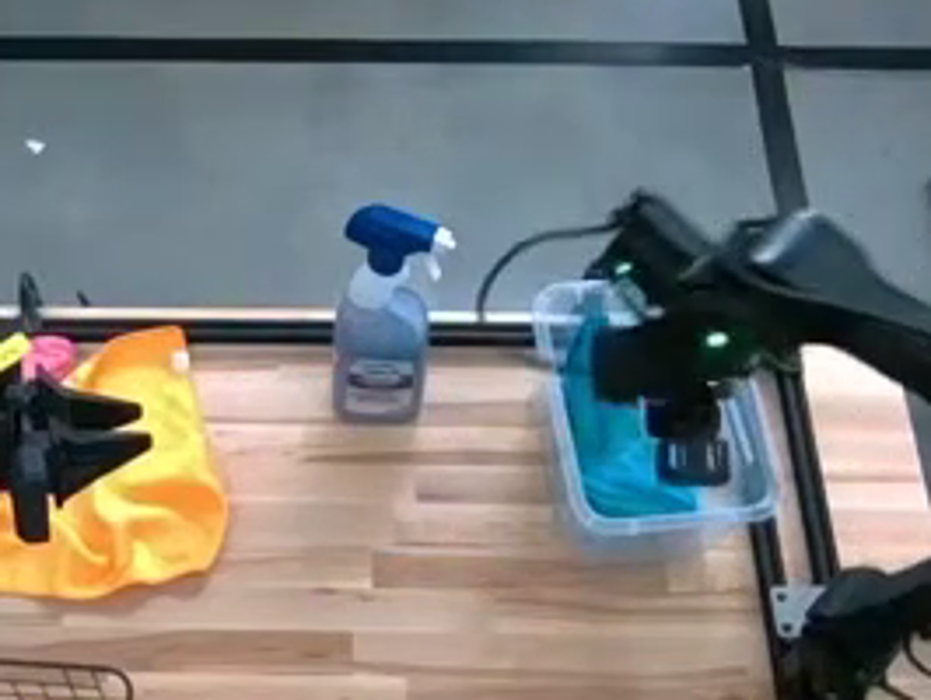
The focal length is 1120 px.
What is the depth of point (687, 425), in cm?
86.5
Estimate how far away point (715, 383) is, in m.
0.835
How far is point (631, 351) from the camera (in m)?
0.850
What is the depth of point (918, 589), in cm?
82.2
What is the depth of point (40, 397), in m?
0.780
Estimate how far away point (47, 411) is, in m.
0.784
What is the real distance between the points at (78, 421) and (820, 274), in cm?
50.0
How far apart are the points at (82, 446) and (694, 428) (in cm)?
46.8
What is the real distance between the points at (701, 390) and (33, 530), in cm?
50.7
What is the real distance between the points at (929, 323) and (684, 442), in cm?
20.5
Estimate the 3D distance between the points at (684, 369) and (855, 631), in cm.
27.0
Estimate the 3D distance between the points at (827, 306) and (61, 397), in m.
0.504
